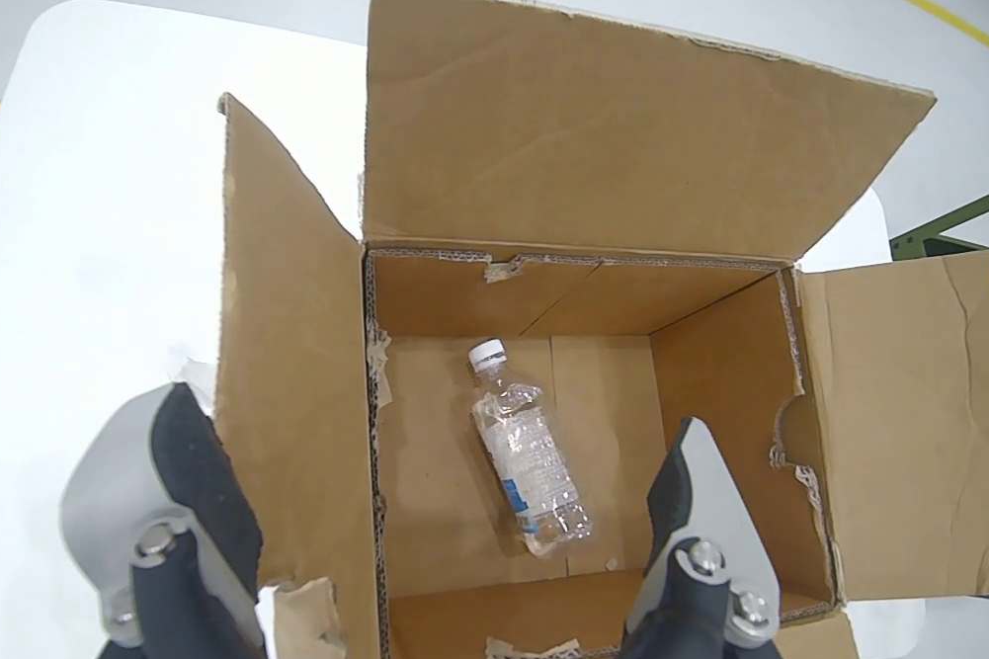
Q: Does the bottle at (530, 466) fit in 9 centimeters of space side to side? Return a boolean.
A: True
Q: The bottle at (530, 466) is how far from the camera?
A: Approximately 38.2 centimeters
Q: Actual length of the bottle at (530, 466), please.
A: Approximately 18.0 centimeters
